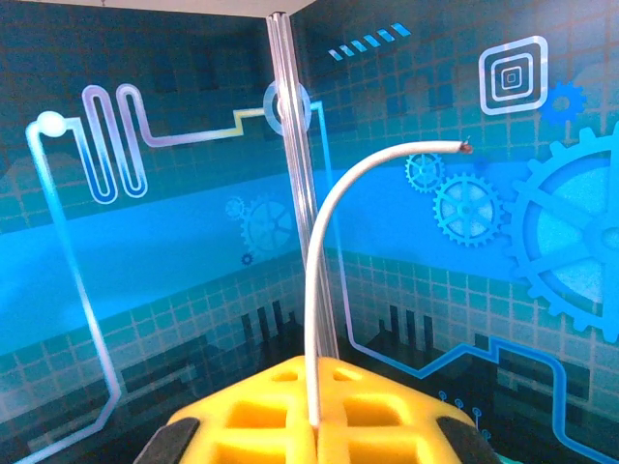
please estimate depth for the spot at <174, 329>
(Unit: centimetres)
77.5 cm.
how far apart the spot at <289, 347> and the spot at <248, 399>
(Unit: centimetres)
92.9 cm.
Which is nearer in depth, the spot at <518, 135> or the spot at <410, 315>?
The spot at <518, 135>.
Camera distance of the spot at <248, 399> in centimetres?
7.1 cm.
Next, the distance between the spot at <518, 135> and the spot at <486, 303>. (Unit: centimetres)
27.8 cm.
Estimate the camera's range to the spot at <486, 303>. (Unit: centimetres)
64.1 cm.
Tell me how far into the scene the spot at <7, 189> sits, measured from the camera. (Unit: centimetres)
58.6 cm.
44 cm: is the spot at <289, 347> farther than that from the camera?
Yes.
